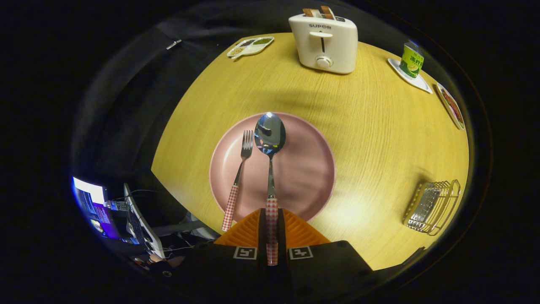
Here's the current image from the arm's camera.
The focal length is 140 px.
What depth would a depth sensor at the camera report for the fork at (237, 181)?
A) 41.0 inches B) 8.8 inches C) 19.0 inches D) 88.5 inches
B) 8.8 inches
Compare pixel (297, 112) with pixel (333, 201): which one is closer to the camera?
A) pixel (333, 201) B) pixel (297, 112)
A) pixel (333, 201)
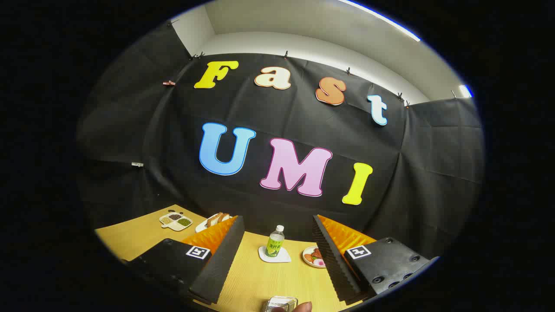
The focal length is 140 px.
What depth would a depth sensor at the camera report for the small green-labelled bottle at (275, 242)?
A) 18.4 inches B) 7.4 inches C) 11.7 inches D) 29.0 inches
A) 18.4 inches
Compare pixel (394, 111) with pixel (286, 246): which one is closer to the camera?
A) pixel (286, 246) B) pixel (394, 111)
A) pixel (286, 246)
